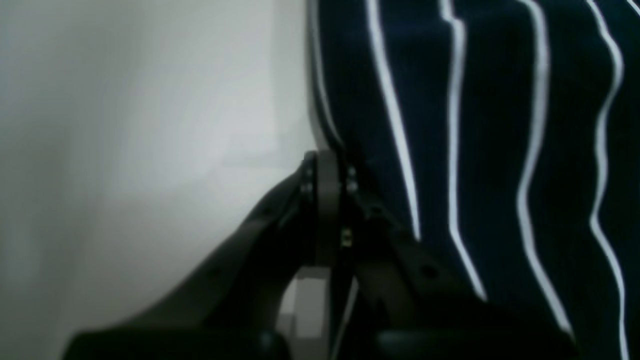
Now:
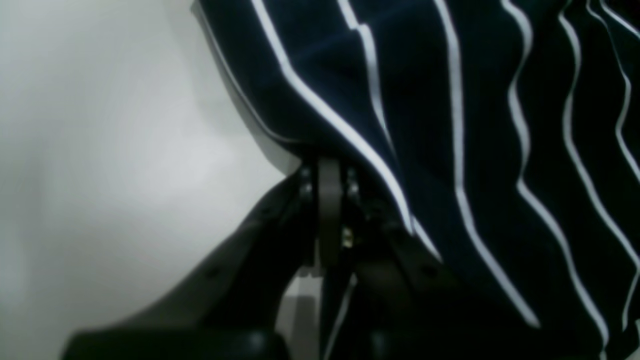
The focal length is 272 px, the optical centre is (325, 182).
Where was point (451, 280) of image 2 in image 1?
on the gripper
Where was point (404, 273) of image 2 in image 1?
on the gripper
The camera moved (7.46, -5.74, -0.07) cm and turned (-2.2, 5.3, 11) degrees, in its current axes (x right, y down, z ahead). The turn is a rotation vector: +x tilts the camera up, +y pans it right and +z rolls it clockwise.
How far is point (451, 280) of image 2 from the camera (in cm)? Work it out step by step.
Match in image 1: it moves with the camera, so can't triangulate
Depth by eye ~ 6.1 cm
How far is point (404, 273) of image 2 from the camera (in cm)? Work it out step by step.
Match in image 1: it moves with the camera, so can't triangulate
Depth by eye ~ 6.4 cm
